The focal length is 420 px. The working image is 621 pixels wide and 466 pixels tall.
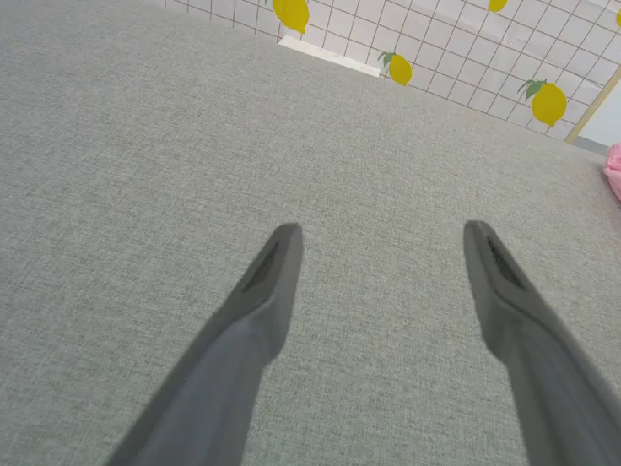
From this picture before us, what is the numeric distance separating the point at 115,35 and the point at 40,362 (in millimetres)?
267

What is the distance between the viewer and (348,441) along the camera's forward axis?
0.168 m

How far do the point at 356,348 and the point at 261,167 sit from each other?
0.409 feet

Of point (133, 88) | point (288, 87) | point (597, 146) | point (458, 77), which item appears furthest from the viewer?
point (597, 146)

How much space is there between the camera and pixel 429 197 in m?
0.267

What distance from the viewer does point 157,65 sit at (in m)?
0.313

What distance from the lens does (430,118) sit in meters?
0.350

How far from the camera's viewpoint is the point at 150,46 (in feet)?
1.087

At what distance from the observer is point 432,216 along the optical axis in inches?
10.04

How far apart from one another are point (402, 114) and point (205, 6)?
0.691m

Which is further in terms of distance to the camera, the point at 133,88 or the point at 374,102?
the point at 374,102

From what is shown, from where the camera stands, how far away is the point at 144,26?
14.00 inches

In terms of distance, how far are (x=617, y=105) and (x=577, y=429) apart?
1.186 m

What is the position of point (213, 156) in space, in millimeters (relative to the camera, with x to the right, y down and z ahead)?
(-58, -47, 256)

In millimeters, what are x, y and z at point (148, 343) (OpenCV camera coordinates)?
(-65, 44, 181)

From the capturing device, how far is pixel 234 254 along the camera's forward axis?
0.699ft

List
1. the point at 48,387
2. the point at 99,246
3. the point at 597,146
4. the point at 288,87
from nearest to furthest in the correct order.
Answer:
the point at 48,387 → the point at 99,246 → the point at 288,87 → the point at 597,146

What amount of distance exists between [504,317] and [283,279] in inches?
1.87

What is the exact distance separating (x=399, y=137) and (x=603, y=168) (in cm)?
20.7

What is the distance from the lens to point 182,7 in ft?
2.848

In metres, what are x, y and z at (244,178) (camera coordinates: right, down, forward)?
(-0.038, -0.032, 0.248)

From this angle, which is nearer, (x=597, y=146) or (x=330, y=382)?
(x=330, y=382)

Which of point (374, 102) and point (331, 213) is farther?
point (374, 102)
